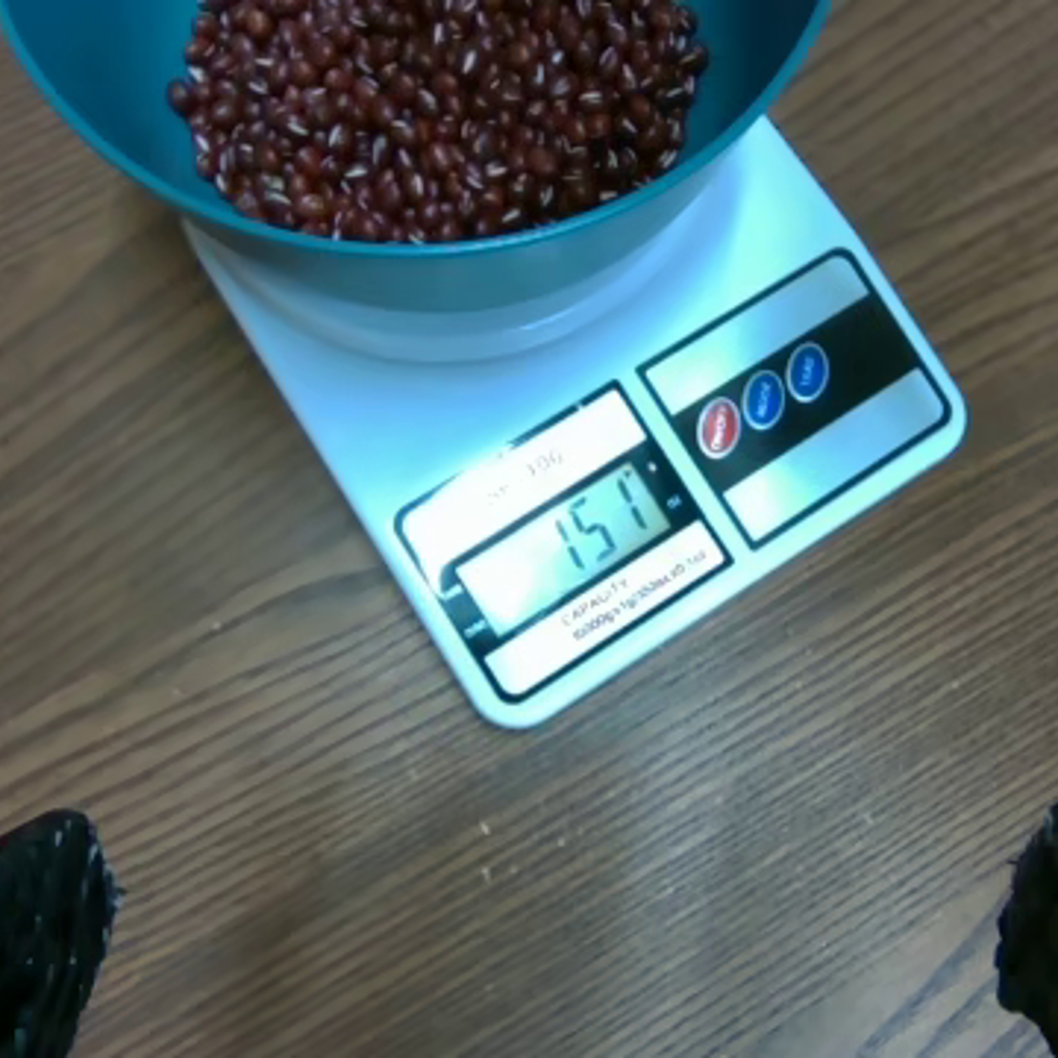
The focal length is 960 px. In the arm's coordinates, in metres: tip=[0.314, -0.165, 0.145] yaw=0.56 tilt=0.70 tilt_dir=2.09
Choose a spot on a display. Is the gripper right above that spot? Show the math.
Display: at (603, 524)
Spot straight below the gripper: (554, 810)
Gap right in the image ≈ 0.012 m
Gap up in the image ≈ 0.070 m
Image right, in the arm's axes = (cos(yaw), sin(yaw)) = (cos(0.56), sin(0.56)) = (0.847, 0.531)
Image up, in the arm's axes = (-sin(yaw), cos(yaw)) = (-0.531, 0.847)
Move = gap right · image right + gap up · image up = 0.012 · (0.847, 0.531) + 0.070 · (-0.531, 0.847) = (-0.027, 0.066) m
Target = tip + move = (0.314, -0.165) + (-0.027, 0.066) = (0.287, -0.099) m
Distance to move = √((-0.027)² + 0.066²) = 0.071 m
Lined up (within 0.02 m)? 0.071 ≥ 0.02, so no
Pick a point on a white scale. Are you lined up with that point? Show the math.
White scale: at (609, 442)
Spot straight below the gripper: (554, 810)
Gap right in the image ≈ 0.014 m
Gap up in the image ≈ 0.092 m
Image right, in the arm's axes = (cos(yaw), sin(yaw)) = (cos(0.56), sin(0.56)) = (0.847, 0.531)
Image up, in the arm's axes = (-sin(yaw), cos(yaw)) = (-0.531, 0.847)
Move = gap right · image right + gap up · image up = 0.014 · (0.847, 0.531) + 0.092 · (-0.531, 0.847) = (-0.037, 0.085) m
Target = tip + move = (0.314, -0.165) + (-0.037, 0.085) = (0.277, -0.080) m
Distance to move = √((-0.037)² + 0.085²) = 0.093 m
Lined up (within 0.02 m)? 0.093 ≥ 0.02, so no
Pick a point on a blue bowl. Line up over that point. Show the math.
Blue bowl: at (98, 45)
Spot straight below the gripper: (554, 810)
Gap right in the image ≈ -0.099 m
Gap up in the image ≈ 0.158 m
Image right, in the arm's axes = (cos(yaw), sin(yaw)) = (cos(0.56), sin(0.56)) = (0.847, 0.531)
Image up, in the arm's axes = (-sin(yaw), cos(yaw)) = (-0.531, 0.847)
Move = gap right · image right + gap up · image up = -0.099 · (0.847, 0.531) + 0.158 · (-0.531, 0.847) = (-0.168, 0.081) m
Target = tip + move = (0.314, -0.165) + (-0.168, 0.081) = (0.146, -0.084) m
Distance to move = √((-0.168)² + 0.081²) = 0.187 m
Lined up already (within 0.02 m)? 0.187 ≥ 0.02, so no
